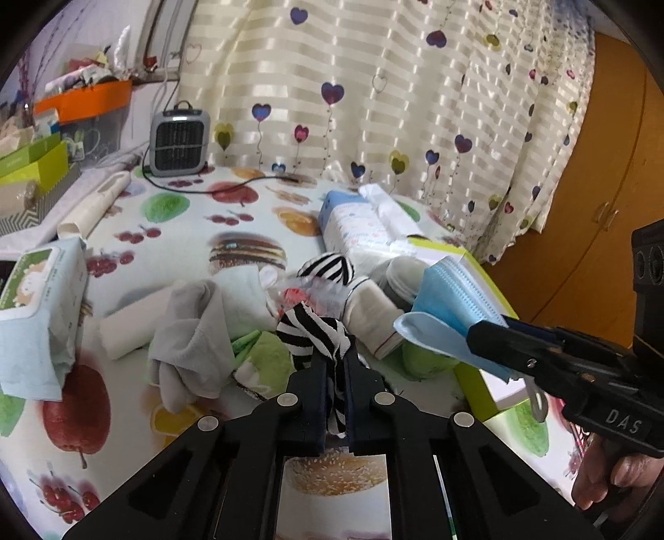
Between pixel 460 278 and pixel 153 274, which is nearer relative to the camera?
pixel 460 278

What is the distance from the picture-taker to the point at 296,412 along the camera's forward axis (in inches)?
2.98

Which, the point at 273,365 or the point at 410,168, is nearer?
the point at 273,365

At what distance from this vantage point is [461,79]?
468 mm

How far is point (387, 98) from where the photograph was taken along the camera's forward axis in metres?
0.538

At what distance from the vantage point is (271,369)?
16.4 cm

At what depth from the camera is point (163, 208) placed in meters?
0.318

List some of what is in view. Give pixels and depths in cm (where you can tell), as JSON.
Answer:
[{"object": "crumpled grey sock", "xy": [195, 332], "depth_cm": 13.7}, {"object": "fruit-and-burger print cloth", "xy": [174, 233], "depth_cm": 28.4}, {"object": "dark band", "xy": [350, 286]}, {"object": "small grey heater", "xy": [179, 139], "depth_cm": 35.6}, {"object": "black-and-white striped cloth", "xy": [316, 332], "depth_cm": 11.8}, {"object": "rolled white cloth", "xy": [129, 328], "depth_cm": 15.7}]

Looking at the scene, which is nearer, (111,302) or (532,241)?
(111,302)

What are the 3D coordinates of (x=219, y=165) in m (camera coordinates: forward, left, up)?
(0.563, 0.287, 0.301)

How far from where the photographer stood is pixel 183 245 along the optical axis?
27.3 centimetres

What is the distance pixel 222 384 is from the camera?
0.152 meters

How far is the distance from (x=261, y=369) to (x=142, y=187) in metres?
0.418

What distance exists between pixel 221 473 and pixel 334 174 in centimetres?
74.0

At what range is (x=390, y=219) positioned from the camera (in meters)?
0.291

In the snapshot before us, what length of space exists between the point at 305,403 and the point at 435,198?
0.888m

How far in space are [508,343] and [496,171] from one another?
3.100ft

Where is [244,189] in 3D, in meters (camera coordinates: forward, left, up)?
(0.422, 0.156, 0.167)
